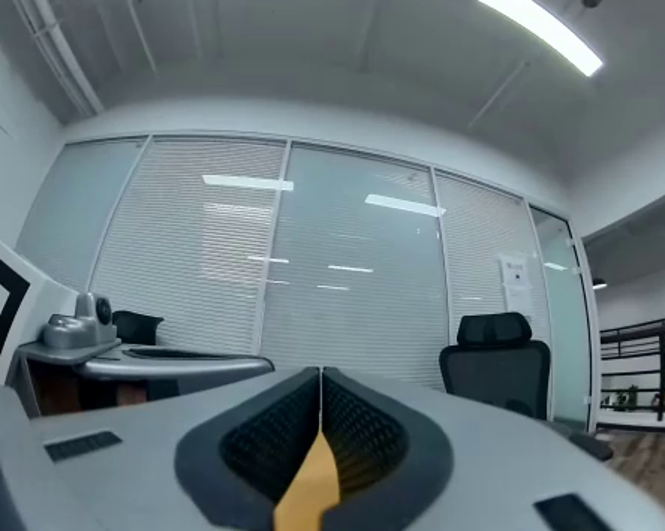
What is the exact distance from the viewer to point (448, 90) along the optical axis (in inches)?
76.30

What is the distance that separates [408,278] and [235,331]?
3.222ft

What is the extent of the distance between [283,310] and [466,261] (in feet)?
3.96

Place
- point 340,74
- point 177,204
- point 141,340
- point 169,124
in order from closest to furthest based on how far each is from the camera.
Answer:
point 141,340 < point 177,204 < point 169,124 < point 340,74

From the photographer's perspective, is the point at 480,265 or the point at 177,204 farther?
the point at 480,265

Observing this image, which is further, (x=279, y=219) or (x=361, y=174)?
(x=361, y=174)

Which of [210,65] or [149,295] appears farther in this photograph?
[210,65]

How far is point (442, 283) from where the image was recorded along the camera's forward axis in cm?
132.3

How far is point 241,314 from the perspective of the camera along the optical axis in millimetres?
1073

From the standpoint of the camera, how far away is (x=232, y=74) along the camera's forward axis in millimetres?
1612

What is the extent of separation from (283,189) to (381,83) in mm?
1690

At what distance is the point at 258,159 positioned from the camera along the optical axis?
4.499 feet

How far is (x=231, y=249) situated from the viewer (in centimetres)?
116.4

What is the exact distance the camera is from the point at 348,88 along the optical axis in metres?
1.77

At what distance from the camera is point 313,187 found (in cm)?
137.3

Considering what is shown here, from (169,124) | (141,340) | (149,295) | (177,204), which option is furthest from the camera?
(169,124)

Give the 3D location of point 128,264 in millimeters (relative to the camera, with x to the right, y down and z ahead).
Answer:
(-1159, -1, 1022)

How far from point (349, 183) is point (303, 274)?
69.0cm

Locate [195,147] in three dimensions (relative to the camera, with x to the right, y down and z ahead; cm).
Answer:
(-95.8, -82.5, 132.4)

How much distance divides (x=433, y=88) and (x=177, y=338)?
3.12 m

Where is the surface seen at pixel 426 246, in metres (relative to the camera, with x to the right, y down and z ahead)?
(0.598, -0.123, 1.384)

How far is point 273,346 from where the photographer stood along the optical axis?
105.6 centimetres

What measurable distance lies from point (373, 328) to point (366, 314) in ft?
0.27
